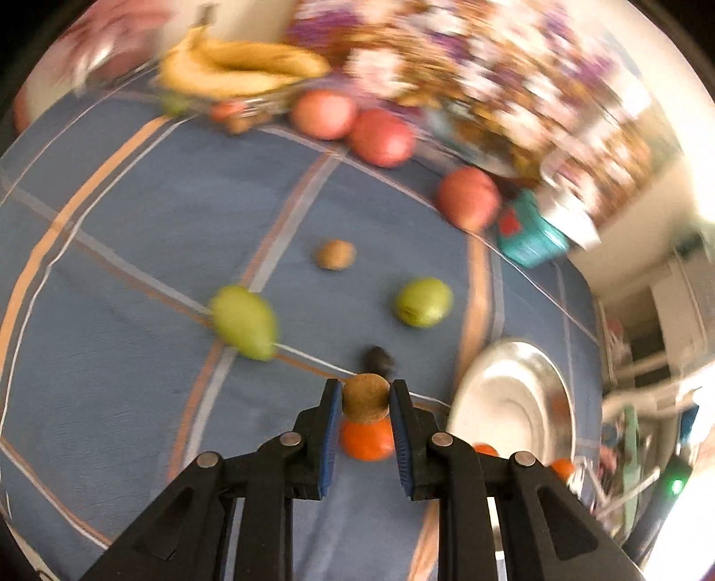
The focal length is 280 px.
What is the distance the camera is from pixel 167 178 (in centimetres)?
18.5

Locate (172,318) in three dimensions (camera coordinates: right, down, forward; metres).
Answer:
(-0.132, 0.003, 0.159)

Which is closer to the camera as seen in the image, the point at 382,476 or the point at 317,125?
the point at 382,476

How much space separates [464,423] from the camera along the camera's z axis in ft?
0.727

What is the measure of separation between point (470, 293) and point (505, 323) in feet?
0.190

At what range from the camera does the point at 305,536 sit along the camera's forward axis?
143 mm

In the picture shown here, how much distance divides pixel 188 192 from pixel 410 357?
24.4 cm

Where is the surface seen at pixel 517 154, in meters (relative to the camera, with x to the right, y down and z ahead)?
(0.212, -0.218, 0.284)

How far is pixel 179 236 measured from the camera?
0.584 feet

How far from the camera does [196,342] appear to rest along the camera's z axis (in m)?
0.162

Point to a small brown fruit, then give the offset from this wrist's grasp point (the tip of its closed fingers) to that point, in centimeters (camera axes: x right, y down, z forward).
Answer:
[365, 398], offset (0.2, 0.2, -1.6)

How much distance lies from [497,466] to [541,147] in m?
0.392

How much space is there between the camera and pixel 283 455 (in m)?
0.070

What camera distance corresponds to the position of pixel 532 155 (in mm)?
278

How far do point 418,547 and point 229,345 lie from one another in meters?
0.224

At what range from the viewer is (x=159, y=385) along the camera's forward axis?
142mm

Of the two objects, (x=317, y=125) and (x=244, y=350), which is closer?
(x=244, y=350)
